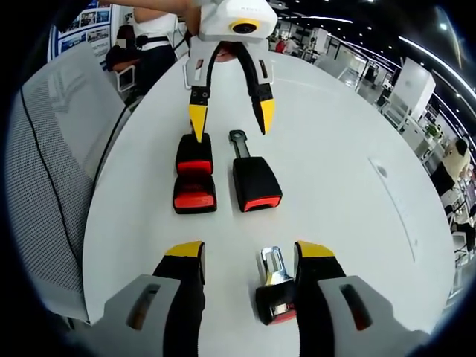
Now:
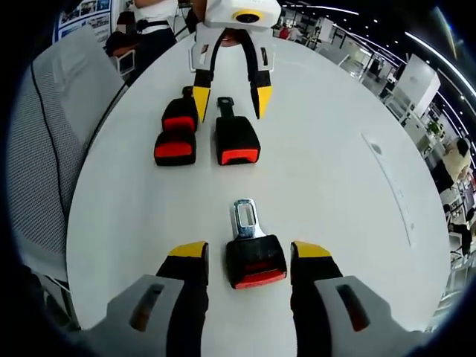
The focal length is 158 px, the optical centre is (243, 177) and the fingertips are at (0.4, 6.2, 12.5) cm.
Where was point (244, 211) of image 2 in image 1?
[269, 257]
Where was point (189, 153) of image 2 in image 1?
[211, 204]
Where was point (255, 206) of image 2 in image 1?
[280, 252]
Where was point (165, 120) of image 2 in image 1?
[179, 163]
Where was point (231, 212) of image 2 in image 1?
[258, 260]
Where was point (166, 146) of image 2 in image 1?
[186, 195]
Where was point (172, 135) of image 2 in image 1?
[191, 183]
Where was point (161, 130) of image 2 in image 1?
[176, 174]
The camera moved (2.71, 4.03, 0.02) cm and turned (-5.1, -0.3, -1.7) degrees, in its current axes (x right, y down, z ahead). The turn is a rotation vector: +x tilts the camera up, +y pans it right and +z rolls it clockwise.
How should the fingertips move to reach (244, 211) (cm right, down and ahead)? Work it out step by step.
Match in image 1: (269, 257)
Lens distortion: too large to triangulate
Estimated depth ≈ 16.4 cm
Right of the camera = (x − centre x) × depth ÷ focal length = (244 − 243) × 16.4 ÷ 158 = 0.1 cm
Down from the camera = (y − centre y) × depth ÷ focal length = (211 − 177) × 16.4 ÷ 158 = 3.5 cm
From the fingertips = (right, down, depth) − fingertips = (0.1, 3.5, 16.4) − (0.4, 6.2, 12.5) = (-0.3, -2.7, 3.9) cm
Between the fingers? no
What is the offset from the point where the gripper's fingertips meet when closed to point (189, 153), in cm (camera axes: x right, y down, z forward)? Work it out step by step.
Match in image 1: (211, 204)
Lens distortion: small
Corrected for the turn = (211, 204) rotated by (5.1, 0.3, 1.7) degrees = (212, 189)
Shift in y = 189 − 153 = 36 px
Pixels from centre = 189 − 177 = 12 px
Depth = (focal length × move down − pixels from centre × move ahead) ÷ shift = (158 × 4.03 − 12 × 0.02) ÷ 36 = (636.74 − 0.24) ÷ 36 = 636.5 ÷ 36 = 17.7 cm
Right of the camera ≈ -6.3 cm
Down from the camera ≈ -2.8 cm
From the fingertips = (right, down, depth) − fingertips = (-6.3, -2.8, 17.7) − (0.4, 6.2, 12.5) = (-6.7, -9.0, 5.2) cm
Between the fingers? no
